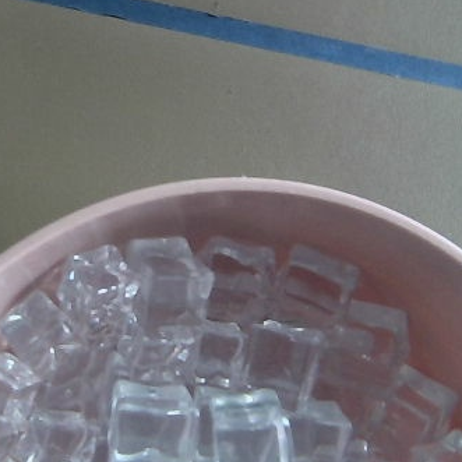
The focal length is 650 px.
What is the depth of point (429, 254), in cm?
17.2
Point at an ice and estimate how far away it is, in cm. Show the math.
Pixel: (250, 436)
Edges: (213, 450), (291, 445)
Size in pixels = sqrt((291 - 213)**2 + (450 - 445)**2) = 78 px
Physical size ~ 2.4 cm
Depth = focal length * physical size / size in pixels = 650 * 2.4 / 78 = 20.0 cm
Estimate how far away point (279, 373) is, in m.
0.21
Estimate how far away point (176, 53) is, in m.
0.27
